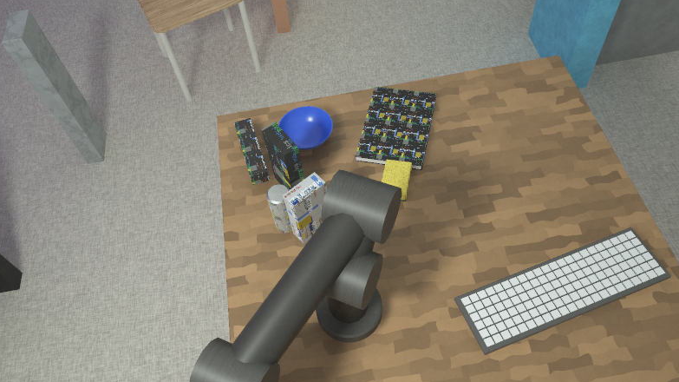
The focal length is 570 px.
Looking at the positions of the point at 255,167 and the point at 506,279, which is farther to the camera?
the point at 255,167

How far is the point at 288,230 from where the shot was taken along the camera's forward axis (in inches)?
52.69

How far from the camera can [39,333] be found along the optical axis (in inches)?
85.64

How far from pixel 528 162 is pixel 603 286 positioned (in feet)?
1.155

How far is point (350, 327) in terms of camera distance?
1.172 meters

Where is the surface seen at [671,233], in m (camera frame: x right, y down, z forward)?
(1.278, 0.162, 2.230)

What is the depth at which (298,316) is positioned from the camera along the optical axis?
97.3 centimetres

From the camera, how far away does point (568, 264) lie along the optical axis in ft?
4.069

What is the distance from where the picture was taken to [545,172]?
1.395 m

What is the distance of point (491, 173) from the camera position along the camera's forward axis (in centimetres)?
140.5

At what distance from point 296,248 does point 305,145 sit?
0.304m

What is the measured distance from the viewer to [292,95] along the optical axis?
9.154ft

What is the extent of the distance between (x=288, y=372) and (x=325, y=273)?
0.298 m

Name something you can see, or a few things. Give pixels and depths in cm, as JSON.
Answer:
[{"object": "bowl", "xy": [307, 127], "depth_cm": 152.7}, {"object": "book", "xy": [396, 127], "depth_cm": 148.7}, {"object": "box", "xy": [283, 156], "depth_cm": 125.2}, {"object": "can", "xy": [279, 207], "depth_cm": 125.6}]

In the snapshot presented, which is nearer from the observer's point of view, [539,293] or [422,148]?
[539,293]

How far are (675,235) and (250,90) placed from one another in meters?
1.959

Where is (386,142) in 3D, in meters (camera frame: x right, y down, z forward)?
(0.119, -0.123, 1.461)

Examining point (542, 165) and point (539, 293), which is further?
point (542, 165)
